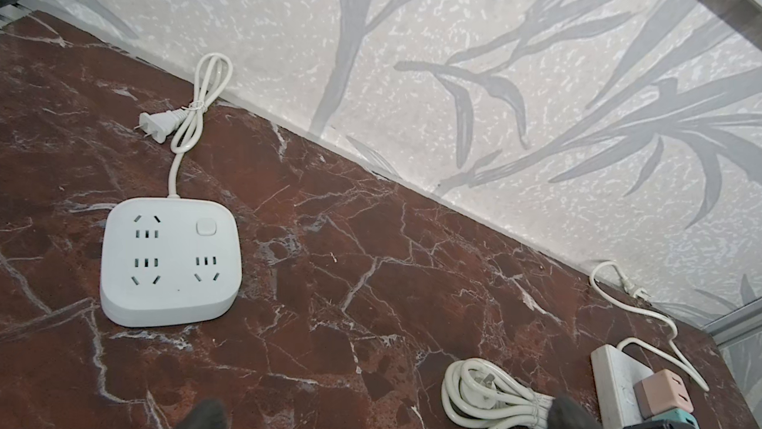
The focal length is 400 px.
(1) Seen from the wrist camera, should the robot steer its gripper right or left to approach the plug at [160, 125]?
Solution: left
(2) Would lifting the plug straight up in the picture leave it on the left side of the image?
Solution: yes
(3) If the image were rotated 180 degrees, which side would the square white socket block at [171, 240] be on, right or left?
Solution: right
